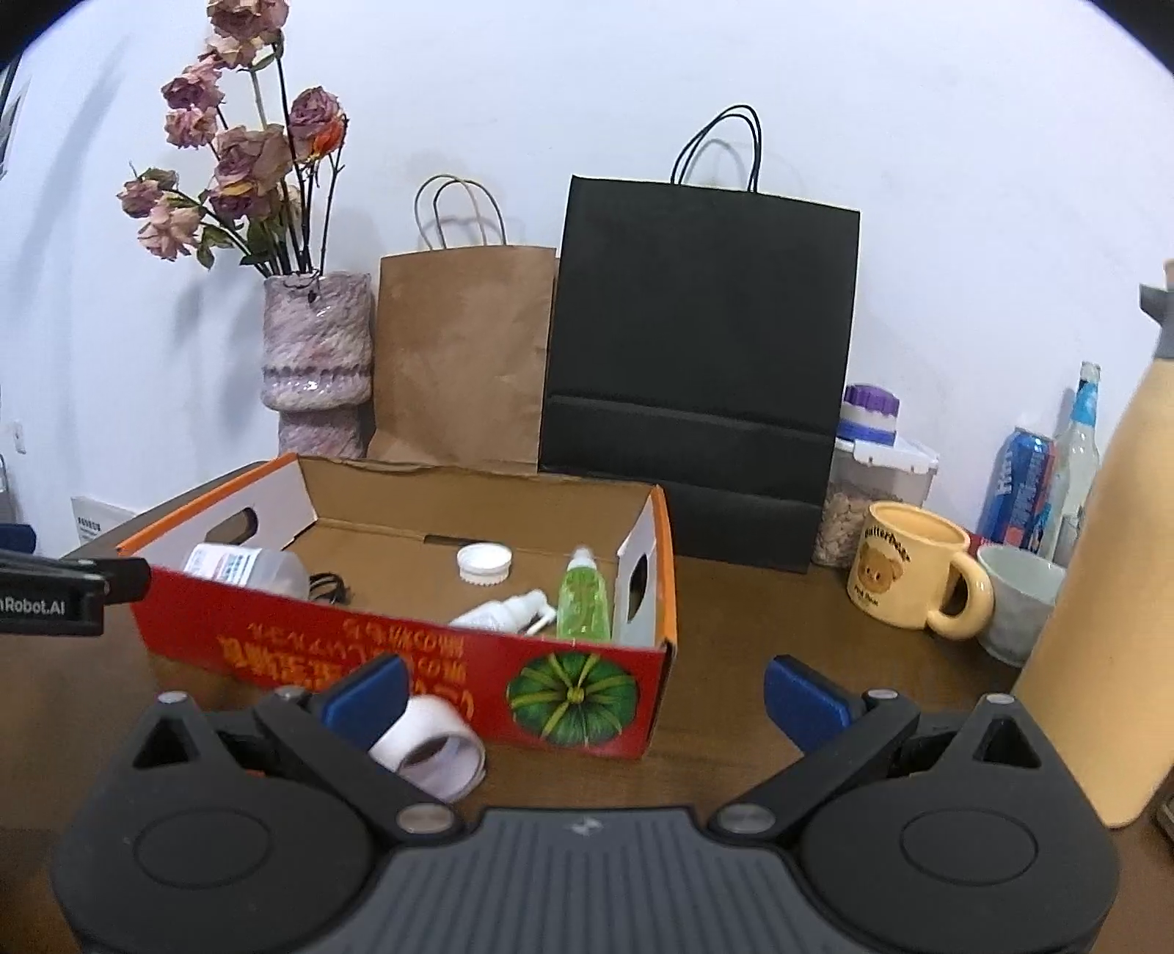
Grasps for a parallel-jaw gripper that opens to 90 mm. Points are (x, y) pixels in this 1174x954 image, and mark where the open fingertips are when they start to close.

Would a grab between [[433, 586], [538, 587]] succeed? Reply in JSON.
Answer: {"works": false, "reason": "slips"}

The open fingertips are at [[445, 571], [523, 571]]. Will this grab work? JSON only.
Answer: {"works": true}

